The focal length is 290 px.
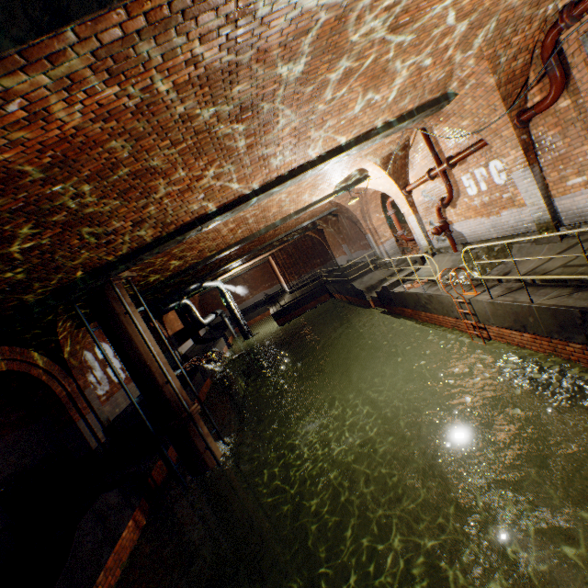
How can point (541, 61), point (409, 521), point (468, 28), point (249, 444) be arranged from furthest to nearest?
point (249, 444) > point (409, 521) > point (541, 61) > point (468, 28)

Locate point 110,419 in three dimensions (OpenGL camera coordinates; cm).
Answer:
(-708, -485, -1136)

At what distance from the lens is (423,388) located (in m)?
12.7

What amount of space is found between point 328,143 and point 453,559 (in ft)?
32.2

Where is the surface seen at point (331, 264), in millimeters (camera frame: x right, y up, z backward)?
(3328, 2671, -26297)

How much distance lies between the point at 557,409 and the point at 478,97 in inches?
271

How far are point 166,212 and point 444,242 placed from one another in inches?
382

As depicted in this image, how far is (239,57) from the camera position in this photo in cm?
273

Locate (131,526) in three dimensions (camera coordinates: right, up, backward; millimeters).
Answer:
(-3824, -5493, -6934)

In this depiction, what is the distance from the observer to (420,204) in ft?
36.3

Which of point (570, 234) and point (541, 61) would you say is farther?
point (570, 234)

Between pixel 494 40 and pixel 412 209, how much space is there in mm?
6590

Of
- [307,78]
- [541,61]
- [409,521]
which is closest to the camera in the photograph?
[307,78]

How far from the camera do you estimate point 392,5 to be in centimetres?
319

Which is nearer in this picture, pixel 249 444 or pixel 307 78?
pixel 307 78

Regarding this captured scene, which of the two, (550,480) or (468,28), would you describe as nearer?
(468,28)

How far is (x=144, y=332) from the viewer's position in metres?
8.09

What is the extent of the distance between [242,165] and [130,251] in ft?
8.87

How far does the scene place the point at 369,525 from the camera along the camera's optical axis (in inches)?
355

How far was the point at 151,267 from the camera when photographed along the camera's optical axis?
9.15 m

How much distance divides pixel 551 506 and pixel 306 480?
797 centimetres

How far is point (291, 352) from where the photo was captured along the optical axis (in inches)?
1045

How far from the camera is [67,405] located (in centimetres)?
989
